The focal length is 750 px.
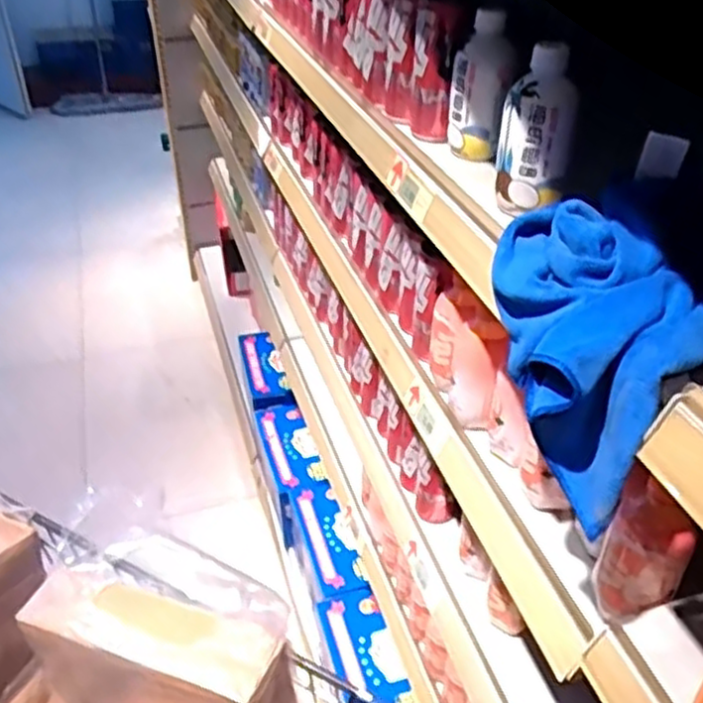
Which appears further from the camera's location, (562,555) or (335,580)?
(335,580)

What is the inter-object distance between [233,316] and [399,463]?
5.128 ft

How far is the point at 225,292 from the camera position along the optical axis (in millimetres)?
2552

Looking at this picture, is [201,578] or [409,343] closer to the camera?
[201,578]

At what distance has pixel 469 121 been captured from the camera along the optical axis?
2.477ft

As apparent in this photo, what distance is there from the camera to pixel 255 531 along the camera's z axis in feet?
6.648

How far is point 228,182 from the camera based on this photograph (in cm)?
241.1

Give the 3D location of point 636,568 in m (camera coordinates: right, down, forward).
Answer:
(0.220, 0.168, 0.574)

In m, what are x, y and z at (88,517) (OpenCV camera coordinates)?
(-0.303, 0.191, 0.866)

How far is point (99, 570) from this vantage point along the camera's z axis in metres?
0.820

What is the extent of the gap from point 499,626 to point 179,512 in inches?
47.78

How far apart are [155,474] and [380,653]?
80.6 cm

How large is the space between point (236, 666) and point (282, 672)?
70 mm

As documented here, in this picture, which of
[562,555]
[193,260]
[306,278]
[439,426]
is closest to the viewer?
[562,555]

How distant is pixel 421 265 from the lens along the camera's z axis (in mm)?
855

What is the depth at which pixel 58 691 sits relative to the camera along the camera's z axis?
87.7 cm

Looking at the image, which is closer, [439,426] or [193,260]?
[439,426]

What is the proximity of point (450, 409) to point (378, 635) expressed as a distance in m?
0.702

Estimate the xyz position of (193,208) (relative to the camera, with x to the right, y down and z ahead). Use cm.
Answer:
(-57.9, -52.4, 274.5)

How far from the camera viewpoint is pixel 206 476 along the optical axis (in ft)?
6.407

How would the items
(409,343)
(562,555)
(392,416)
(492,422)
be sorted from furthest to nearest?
(392,416) > (409,343) > (492,422) > (562,555)

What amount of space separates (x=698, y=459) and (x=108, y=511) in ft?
2.202

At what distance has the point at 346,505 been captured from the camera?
56.05 inches
